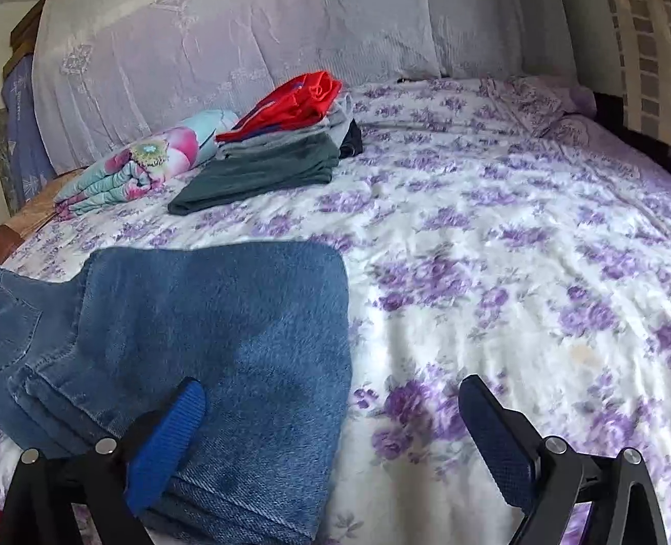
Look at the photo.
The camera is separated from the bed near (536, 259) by 18.8cm.
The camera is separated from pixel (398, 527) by 7.8cm.
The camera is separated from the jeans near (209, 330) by 12.8cm.
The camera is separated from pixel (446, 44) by 61.5cm.
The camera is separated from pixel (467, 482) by 8.6cm.
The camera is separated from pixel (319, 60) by 71.1cm.
